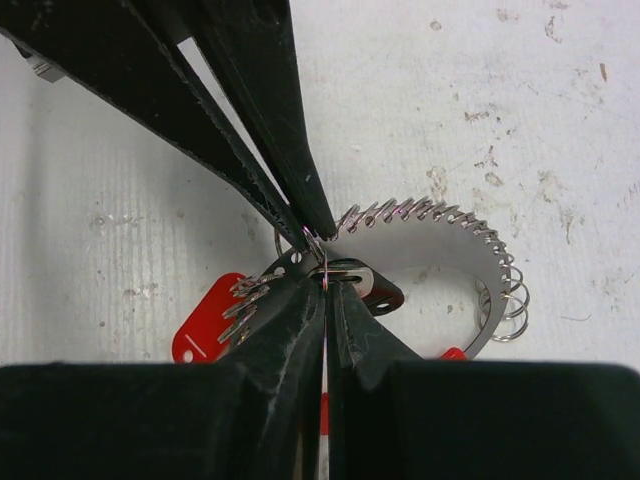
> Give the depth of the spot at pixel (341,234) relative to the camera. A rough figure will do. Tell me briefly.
The camera is separated from the spot at pixel (341,234) by 0.16 meters.
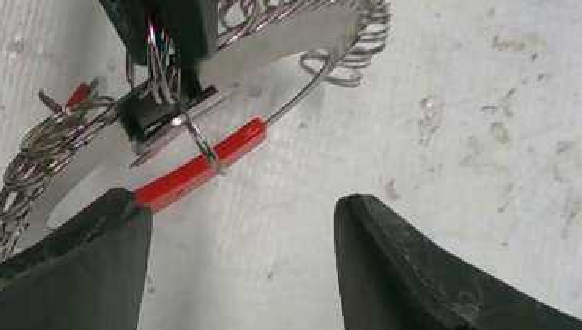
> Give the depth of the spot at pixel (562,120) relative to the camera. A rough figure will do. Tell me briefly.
The camera is separated from the spot at pixel (562,120) by 0.31 meters.
